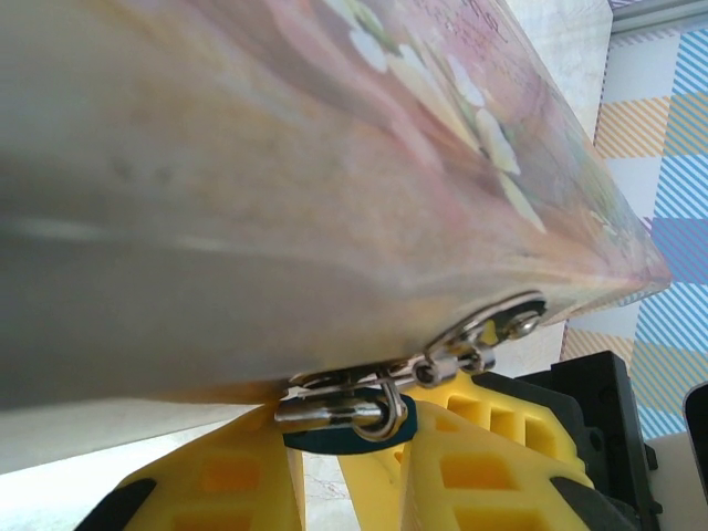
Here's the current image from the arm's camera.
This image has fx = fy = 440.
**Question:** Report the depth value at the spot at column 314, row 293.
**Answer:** 57 mm

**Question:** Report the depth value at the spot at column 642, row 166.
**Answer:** 627 mm

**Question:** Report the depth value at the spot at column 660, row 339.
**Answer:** 589 mm

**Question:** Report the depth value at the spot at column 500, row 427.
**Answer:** 123 mm

